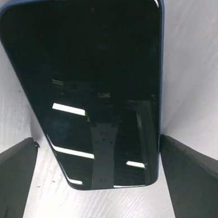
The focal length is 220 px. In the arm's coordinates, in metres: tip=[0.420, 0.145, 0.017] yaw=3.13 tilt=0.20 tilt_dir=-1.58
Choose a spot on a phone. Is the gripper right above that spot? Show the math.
Phone: at (87, 77)
Where the gripper would land: (97, 139)
Error right in the picture: about -0.005 m
Error up in the picture: about 0.052 m
Picture right, in the arm's axes = (cos(yaw), sin(yaw)) = (cos(3.13), sin(3.13)) = (-1.000, 0.012)
Picture up, in the arm's axes = (-sin(yaw), cos(yaw)) = (-0.012, -1.000)
Move = error right * picture right + error up * picture up = -0.005 * (-1.000, 0.012) + 0.052 * (-0.012, -1.000) = (0.004, -0.052) m
Target = tip + move = (0.420, 0.145) + (0.004, -0.052) = (0.424, 0.093) m
Length of the move = sqrt(0.004^2 + (-0.052)^2) = 0.052 m
Lined up (within 0.02 m)? 0.052 >= 0.02, so no
